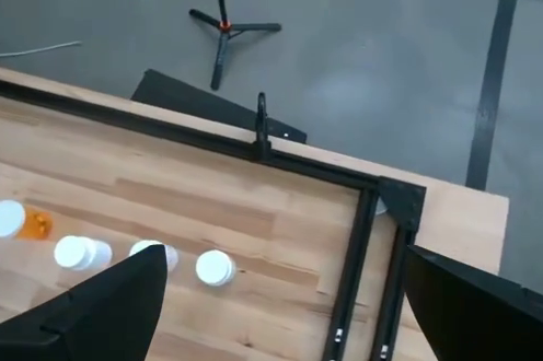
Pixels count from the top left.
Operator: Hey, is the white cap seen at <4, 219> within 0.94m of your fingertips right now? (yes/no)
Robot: yes
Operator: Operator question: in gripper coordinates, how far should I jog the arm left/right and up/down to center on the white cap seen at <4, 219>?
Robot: 0.308m left, then 0.115m down
